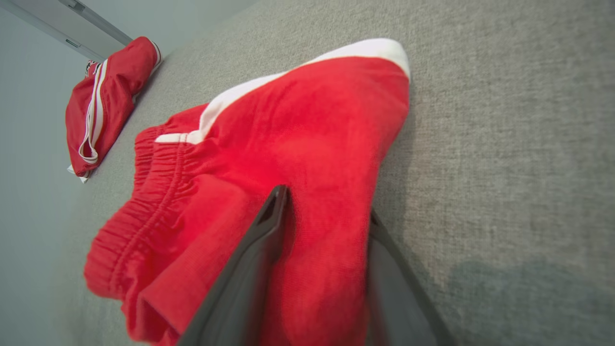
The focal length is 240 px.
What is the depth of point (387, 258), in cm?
7.7
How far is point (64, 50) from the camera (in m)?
0.621
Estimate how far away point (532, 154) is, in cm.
7.9
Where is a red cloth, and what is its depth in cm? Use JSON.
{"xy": [99, 108], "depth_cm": 31.7}
